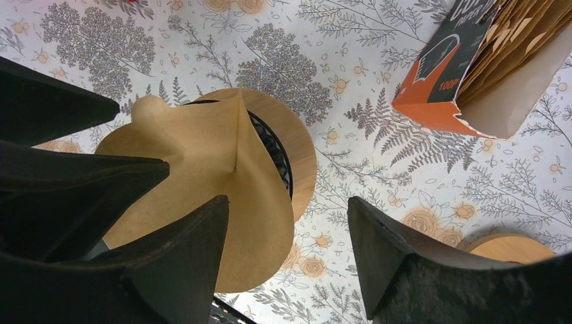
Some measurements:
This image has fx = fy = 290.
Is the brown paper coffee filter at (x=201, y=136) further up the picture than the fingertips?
yes

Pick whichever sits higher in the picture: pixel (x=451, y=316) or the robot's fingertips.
the robot's fingertips

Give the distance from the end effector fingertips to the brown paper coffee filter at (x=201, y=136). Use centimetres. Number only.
5.3

